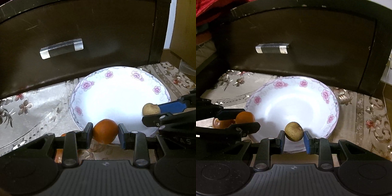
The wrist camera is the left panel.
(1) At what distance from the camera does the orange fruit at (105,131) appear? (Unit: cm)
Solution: Around 13.4 cm.
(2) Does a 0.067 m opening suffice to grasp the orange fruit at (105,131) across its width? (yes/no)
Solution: yes
